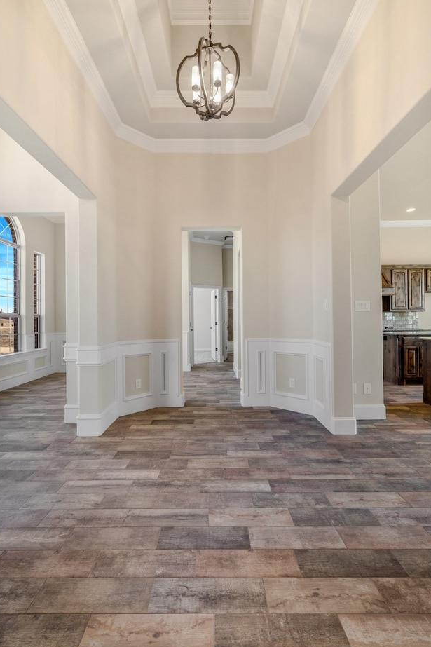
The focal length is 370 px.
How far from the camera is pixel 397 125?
2303 millimetres

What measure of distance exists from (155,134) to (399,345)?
5308 mm

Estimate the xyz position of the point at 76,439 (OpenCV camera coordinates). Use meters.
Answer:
(-1.41, 1.19, 3.77)

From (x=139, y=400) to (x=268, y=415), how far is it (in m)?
1.65

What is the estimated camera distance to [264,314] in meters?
4.97

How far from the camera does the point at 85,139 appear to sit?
3.41m

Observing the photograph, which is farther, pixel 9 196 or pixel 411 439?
pixel 9 196

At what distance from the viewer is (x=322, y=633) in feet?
4.84

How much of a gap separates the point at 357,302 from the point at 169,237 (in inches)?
101

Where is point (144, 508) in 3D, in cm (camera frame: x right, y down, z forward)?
(-46, 120, 240)

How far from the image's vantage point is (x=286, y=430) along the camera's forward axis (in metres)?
3.96

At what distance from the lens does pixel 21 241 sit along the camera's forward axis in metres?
7.42

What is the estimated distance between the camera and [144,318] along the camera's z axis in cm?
483

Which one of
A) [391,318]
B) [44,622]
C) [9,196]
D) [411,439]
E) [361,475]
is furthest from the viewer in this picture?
[391,318]

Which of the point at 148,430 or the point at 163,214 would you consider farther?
the point at 163,214

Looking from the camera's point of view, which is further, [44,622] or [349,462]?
[349,462]

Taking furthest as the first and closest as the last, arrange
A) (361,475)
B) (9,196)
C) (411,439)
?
(9,196)
(411,439)
(361,475)

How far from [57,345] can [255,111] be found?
22.1 feet

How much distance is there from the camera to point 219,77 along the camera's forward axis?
2.72 m

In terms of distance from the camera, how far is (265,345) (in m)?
4.96

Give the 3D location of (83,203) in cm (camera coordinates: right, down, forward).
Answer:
(-137, -125, 382)

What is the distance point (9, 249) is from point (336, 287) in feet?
20.6

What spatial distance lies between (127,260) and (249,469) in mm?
2898
